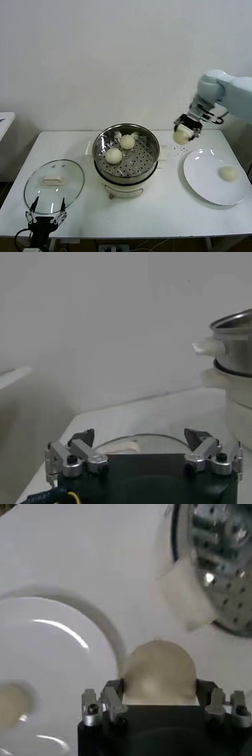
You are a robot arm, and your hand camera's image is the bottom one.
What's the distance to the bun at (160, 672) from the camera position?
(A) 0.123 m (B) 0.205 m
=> B
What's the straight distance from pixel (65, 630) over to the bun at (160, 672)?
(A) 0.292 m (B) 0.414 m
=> A
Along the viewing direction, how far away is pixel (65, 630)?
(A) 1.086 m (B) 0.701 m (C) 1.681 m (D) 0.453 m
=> D
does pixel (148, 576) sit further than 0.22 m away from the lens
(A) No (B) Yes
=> B
